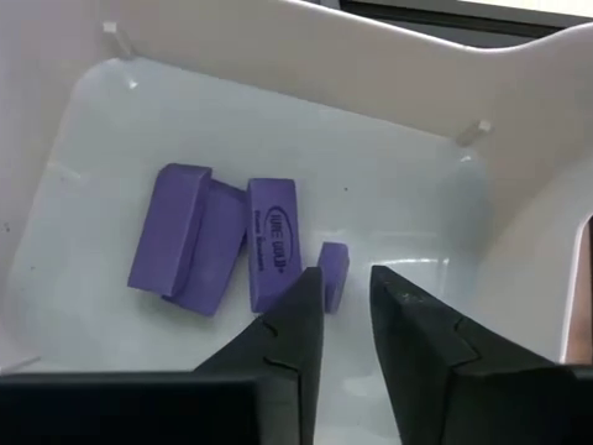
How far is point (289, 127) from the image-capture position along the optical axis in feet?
0.54

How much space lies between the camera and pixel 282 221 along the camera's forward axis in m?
0.14

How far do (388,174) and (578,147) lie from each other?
0.219 ft

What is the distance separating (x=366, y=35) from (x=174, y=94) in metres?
0.08

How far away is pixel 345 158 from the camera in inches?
6.45

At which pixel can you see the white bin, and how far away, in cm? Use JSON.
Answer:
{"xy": [540, 111], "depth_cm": 12.8}

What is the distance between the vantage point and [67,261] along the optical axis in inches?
5.96

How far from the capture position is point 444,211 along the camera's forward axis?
164 mm

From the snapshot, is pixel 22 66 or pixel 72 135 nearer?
pixel 22 66

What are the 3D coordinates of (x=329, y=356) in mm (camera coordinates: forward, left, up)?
(154, -13, -51)

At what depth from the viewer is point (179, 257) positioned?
0.14 m

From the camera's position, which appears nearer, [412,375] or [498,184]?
[412,375]

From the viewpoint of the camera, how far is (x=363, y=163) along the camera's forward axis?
16.4cm

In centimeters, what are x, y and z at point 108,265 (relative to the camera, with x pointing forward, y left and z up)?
(15.3, 7.0, -1.6)

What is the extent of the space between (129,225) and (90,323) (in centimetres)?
3.8

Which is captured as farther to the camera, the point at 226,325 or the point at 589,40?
the point at 226,325

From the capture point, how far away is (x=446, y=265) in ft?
0.53
